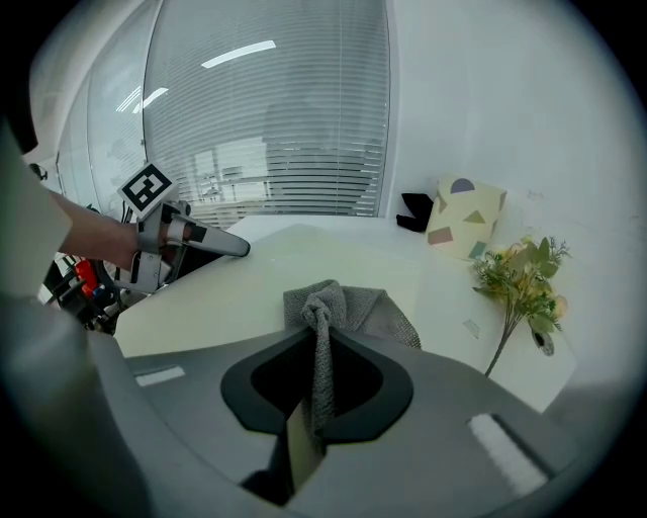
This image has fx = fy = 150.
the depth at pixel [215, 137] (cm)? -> About 42.1 cm.
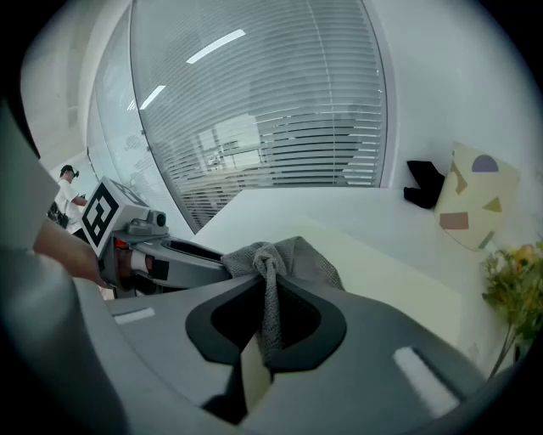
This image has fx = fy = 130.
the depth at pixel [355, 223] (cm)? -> About 24.2 cm.
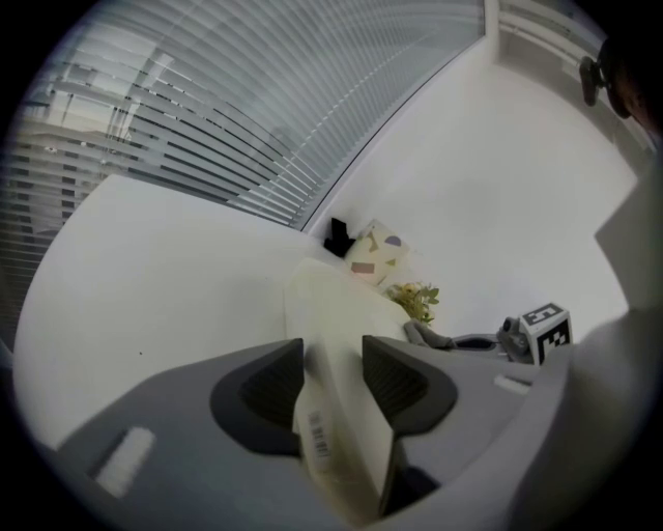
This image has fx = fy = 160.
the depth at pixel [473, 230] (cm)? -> About 47.1 cm.
